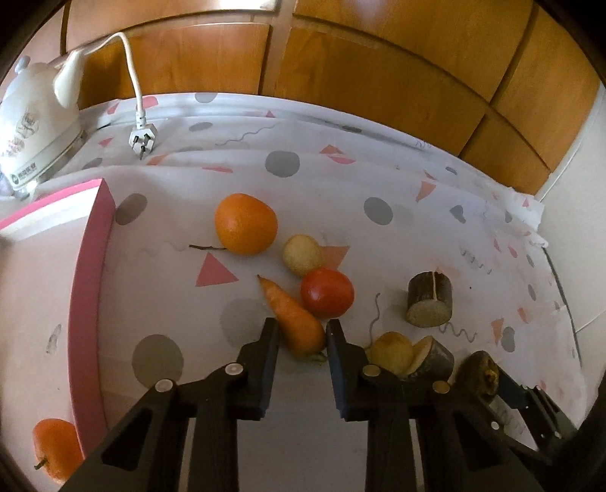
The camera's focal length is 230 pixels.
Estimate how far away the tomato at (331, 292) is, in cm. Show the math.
Real span ≈ 3.1 cm
Endpoints: (300, 292), (354, 292)
Span in the image = 354 - 300 = 54 px
Distance = focal length * real span / span in the image = 230 * 3.1 / 54 = 13.2 cm
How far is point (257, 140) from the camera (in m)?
0.23
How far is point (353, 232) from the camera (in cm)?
18.7
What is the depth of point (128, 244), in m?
0.13
